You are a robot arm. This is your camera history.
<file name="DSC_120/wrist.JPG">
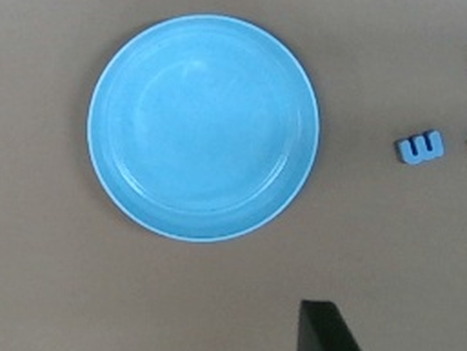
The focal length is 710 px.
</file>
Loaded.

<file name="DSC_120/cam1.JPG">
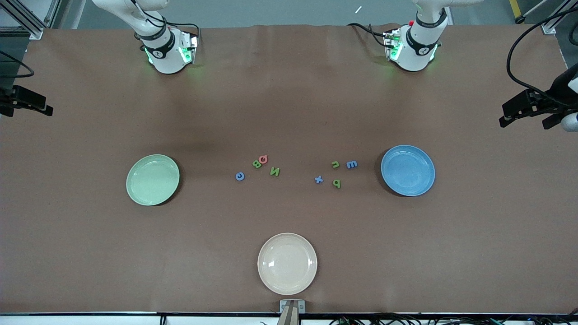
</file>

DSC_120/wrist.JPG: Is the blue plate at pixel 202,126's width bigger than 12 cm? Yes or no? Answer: yes
